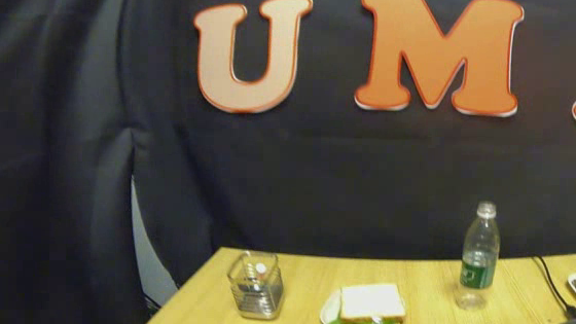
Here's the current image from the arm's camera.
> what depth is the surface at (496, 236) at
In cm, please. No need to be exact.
43 cm
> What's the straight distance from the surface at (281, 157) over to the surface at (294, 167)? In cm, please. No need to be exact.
4 cm
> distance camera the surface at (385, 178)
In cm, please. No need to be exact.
73 cm
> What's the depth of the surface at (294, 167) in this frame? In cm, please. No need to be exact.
79 cm
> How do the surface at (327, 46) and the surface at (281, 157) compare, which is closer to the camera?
The surface at (327, 46)
